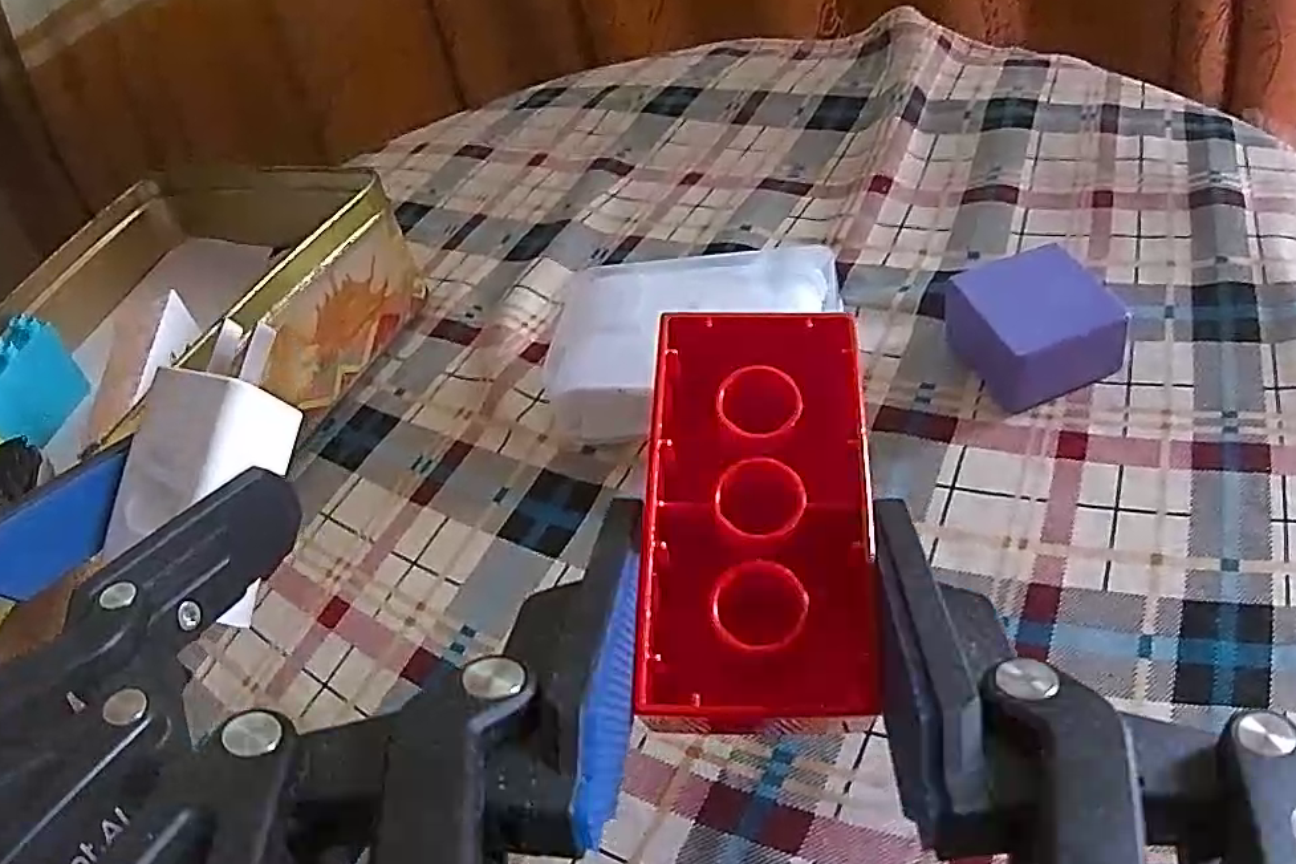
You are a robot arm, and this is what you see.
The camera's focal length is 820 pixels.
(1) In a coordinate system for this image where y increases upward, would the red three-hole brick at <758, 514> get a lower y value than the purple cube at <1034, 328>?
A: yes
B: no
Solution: A
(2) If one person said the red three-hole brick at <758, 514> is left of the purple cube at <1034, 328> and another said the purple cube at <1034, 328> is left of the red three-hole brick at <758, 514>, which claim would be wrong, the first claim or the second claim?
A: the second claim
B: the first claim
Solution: A
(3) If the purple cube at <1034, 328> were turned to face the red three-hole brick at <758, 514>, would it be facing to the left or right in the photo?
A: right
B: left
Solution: B
